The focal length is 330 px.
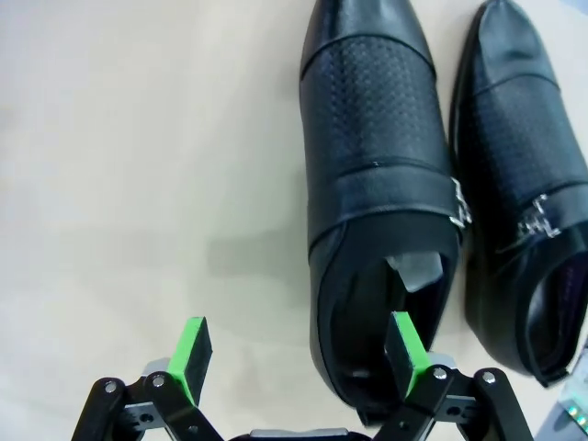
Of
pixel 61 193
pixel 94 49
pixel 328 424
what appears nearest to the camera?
pixel 94 49

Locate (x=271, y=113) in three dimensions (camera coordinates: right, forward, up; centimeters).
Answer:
(-1.4, 20.4, 7.2)

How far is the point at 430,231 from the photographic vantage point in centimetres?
13.0

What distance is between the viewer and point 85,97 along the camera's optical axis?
0.190 m

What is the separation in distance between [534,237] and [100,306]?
1.008ft

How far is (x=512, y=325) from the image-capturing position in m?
0.175

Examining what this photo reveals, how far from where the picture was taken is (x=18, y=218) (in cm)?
20.7

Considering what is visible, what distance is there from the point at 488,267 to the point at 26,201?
34.7 centimetres

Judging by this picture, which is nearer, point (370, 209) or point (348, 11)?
point (370, 209)

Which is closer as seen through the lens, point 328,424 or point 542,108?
point 542,108

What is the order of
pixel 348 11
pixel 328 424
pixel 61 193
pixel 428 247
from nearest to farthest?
pixel 428 247 < pixel 348 11 < pixel 61 193 < pixel 328 424

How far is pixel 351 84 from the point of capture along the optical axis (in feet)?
0.506

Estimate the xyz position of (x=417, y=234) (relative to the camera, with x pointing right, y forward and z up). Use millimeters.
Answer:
(50, 129, -3)

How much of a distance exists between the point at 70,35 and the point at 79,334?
0.243m

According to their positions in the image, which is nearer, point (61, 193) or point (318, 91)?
point (318, 91)

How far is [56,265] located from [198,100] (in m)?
0.174

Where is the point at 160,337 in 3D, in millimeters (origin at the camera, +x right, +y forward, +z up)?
(-106, 240, -89)

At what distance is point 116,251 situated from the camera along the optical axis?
220 millimetres

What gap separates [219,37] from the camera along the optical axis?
188 millimetres

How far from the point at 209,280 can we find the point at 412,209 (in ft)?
0.504

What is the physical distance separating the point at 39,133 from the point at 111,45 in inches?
3.42

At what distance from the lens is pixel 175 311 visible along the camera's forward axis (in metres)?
0.235
